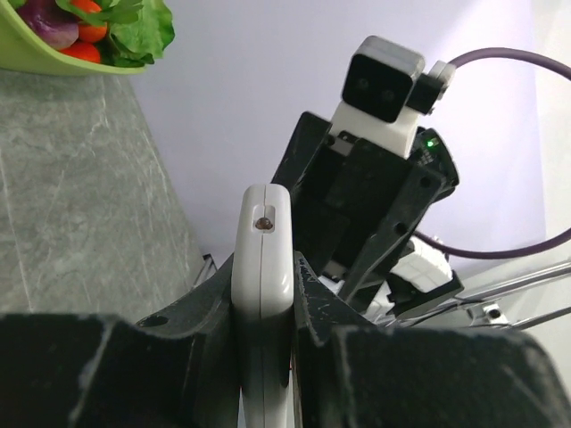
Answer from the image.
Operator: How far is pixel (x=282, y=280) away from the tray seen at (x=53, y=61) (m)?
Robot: about 0.358 m
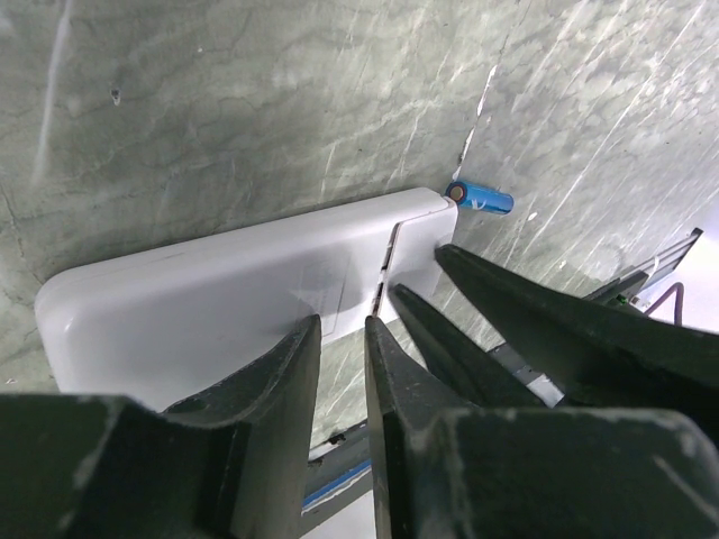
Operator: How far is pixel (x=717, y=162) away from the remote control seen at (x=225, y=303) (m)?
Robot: about 0.549 m
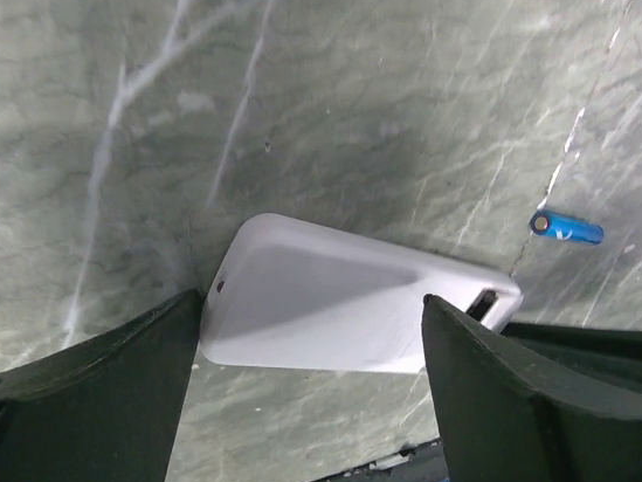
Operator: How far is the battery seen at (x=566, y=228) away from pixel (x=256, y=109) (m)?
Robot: about 0.146 m
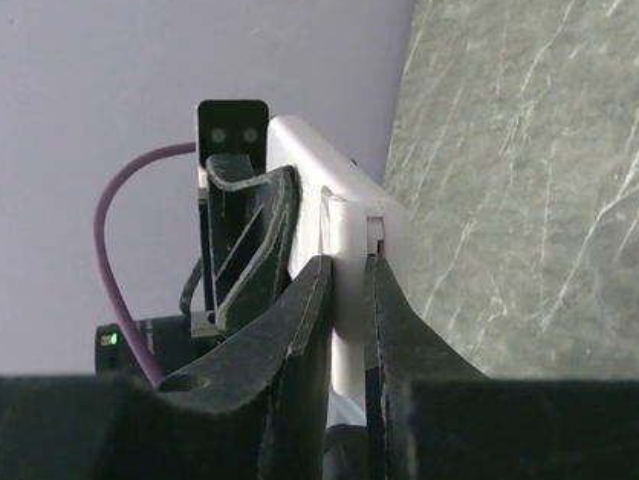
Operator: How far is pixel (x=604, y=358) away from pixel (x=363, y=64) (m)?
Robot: about 0.469 m
